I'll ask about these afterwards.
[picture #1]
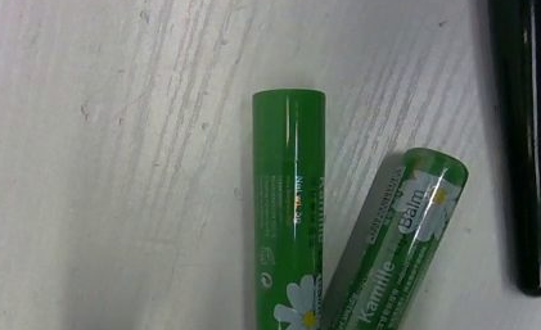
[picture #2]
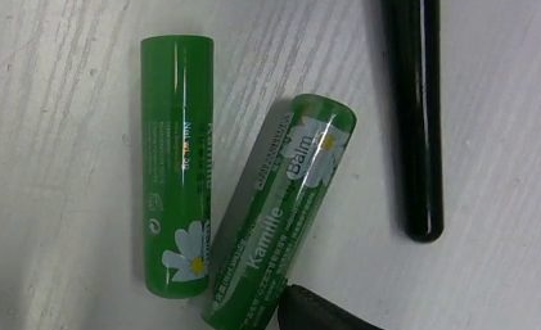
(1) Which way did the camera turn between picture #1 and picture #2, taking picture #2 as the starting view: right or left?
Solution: left
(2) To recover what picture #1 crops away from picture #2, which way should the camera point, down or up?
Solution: down
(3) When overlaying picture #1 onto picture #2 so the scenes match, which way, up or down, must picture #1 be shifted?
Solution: up
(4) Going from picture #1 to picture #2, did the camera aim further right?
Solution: yes
